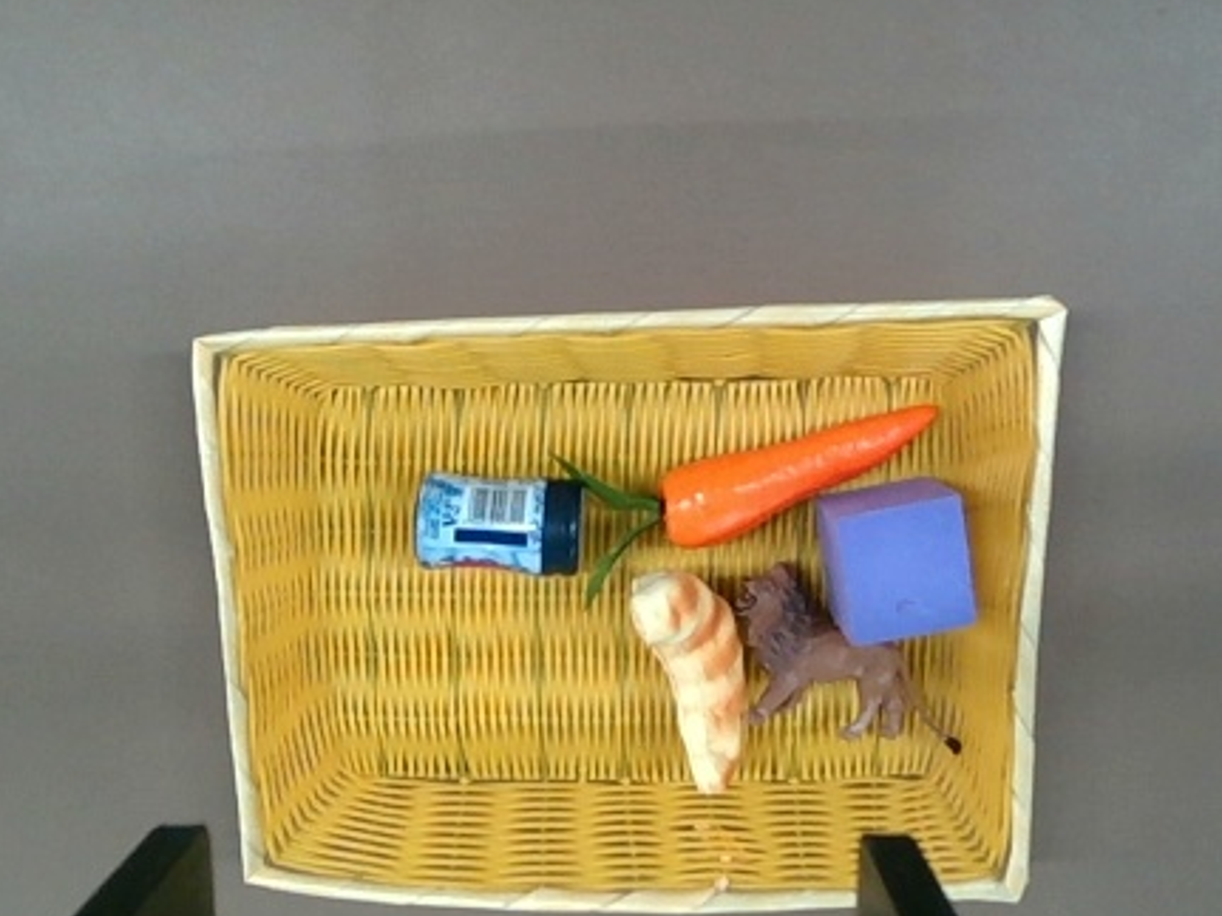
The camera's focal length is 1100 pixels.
Suppose a robot drags the carrot a little to the right. Relative to the image, is that toward the centre or away from the centre?
A. toward the centre
B. away from the centre
B. away from the centre
With col = 1 - int(2 * x / width), which index would the carrot get, column 1 or column 0?
A. column 0
B. column 1
A. column 0
Suppose the yellow basket at (245, 625) gets flicked horizontally so it crosses the whole picture before leaving. Does it go right or left?
A. left
B. right
B. right
